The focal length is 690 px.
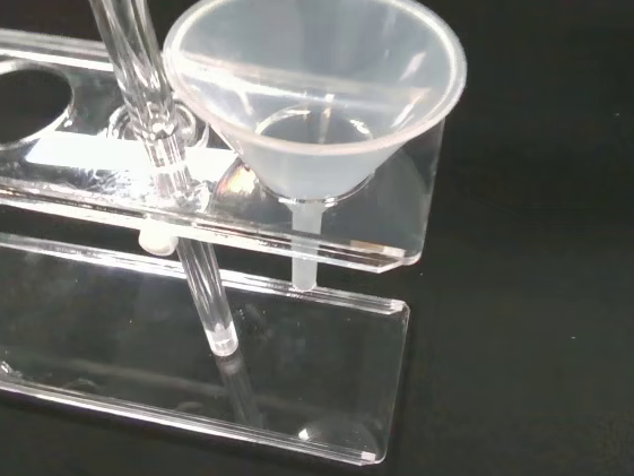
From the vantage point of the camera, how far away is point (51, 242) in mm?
439

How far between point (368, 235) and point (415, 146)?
0.135ft

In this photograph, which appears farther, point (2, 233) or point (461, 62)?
point (2, 233)

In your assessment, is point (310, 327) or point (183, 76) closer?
point (183, 76)

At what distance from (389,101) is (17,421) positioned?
0.900 ft

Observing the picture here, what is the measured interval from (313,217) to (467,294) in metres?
0.209

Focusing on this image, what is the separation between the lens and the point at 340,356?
386 mm

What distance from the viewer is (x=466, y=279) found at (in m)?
0.416

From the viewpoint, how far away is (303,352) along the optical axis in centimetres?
38.8

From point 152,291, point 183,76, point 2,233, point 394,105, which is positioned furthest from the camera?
point 2,233

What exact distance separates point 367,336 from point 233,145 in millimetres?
211

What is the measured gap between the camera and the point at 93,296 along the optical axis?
41.3 centimetres

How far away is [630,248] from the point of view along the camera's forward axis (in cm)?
42.7

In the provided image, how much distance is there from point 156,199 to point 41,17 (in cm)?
42.3

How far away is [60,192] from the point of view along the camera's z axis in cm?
23.1

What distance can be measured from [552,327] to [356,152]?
254 millimetres

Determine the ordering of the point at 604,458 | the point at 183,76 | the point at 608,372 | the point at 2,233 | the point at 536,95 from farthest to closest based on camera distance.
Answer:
the point at 536,95 > the point at 2,233 > the point at 608,372 > the point at 604,458 > the point at 183,76

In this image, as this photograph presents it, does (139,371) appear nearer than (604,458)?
No

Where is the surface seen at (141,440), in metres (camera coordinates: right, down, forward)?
(-0.092, 0.107, 0.362)

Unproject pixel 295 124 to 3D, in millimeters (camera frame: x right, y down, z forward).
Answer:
(-7, -39, 239)

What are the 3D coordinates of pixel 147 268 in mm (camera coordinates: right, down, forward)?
(-104, 19, 424)

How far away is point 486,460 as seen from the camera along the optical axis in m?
0.352

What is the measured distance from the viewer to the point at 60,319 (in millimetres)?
404
